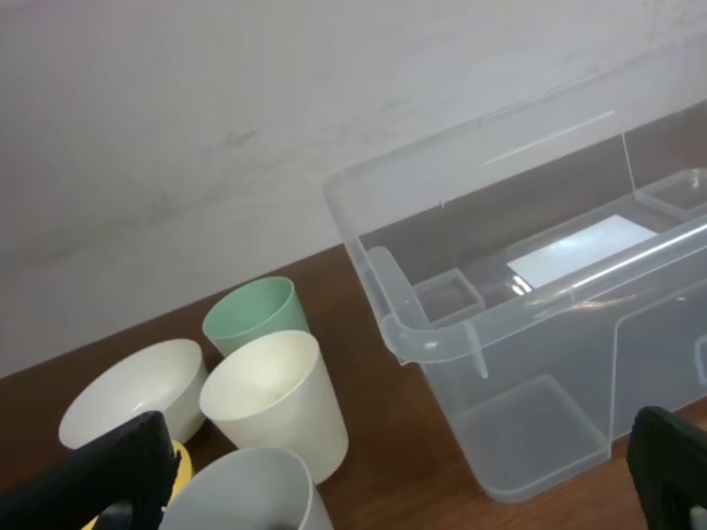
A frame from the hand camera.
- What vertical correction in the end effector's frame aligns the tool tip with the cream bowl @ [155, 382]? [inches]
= down: 8.6
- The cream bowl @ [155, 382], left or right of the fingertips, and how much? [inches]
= left: 9.2
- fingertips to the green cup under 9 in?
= nope
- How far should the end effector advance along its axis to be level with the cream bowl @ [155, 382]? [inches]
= 10.9
